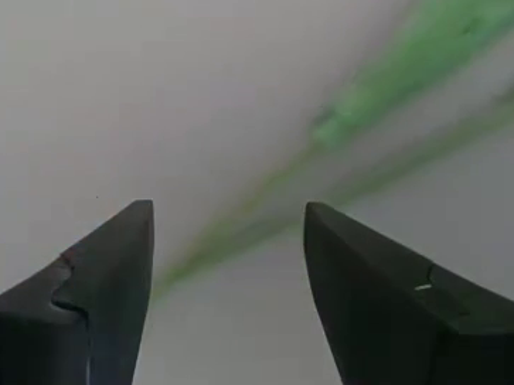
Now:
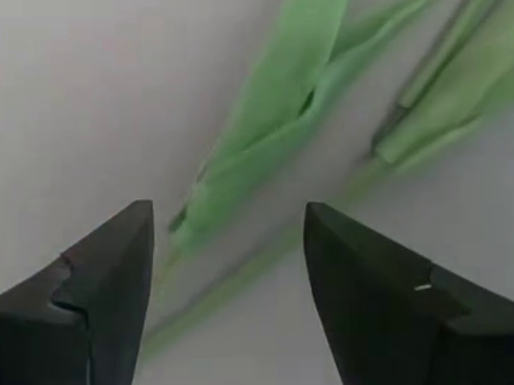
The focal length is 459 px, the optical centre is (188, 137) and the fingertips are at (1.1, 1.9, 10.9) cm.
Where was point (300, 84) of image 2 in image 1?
[469, 11]
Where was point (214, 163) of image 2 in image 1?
[370, 68]
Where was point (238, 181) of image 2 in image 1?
[393, 85]
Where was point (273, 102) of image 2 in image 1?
[442, 20]
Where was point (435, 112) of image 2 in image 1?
out of view
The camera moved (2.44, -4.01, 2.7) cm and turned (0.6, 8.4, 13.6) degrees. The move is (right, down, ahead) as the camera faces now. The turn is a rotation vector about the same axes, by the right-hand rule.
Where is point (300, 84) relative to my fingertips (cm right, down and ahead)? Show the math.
Same point in image 1: (469, 11)
Lens distortion: small
Without the rotation = (469, 11) rotated by (-0.6, -8.4, -13.6) degrees = (350, -26)
Shift in y = -26 - 84 = -110 px
Pixels from centre = -26 - 137 = -163 px
Depth = (focal length * move down - pixels from centre * move ahead) / shift = (459 * (-4.01) - (-163) * 2.7) / (-110) = (-1840.59 - (-440.1)) / (-110) = -1400.49 / (-110) = 12.7 cm
Right of the camera = (x - centre x) * depth / focal length = (300 - 188) * 12.7 / 459 = 3.1 cm
Down from the camera = (y - centre y) * depth / focal length = (84 - 137) * 12.7 / 459 = -1.5 cm
Offset = (right, down, depth) - fingertips = (3.1, -1.5, 12.7) - (1.1, 1.9, 10.9) = (2.0, -3.4, 1.8) cm
Between the fingers? no
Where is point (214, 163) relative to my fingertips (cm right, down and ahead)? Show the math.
Same point in image 1: (370, 68)
Lens distortion: small
Without the rotation = (370, 68) rotated by (-0.6, -8.4, -13.6) degrees = (277, 44)
Shift in y = 44 - 163 = -119 px
Pixels from centre = 44 - 137 = -93 px
Depth = (focal length * move down - pixels from centre * move ahead) / shift = (459 * (-4.01) - (-93) * 2.7) / (-119) = (-1840.59 - (-251.1)) / (-119) = -1589.49 / (-119) = 13.4 cm
Right of the camera = (x - centre x) * depth / focal length = (214 - 188) * 13.4 / 459 = 0.8 cm
Down from the camera = (y - centre y) * depth / focal length = (163 - 137) * 13.4 / 459 = 0.8 cm
Offset = (right, down, depth) - fingertips = (0.8, 0.8, 13.4) - (1.1, 1.9, 10.9) = (-0.3, -1.1, 2.5) cm
Between the fingers? no
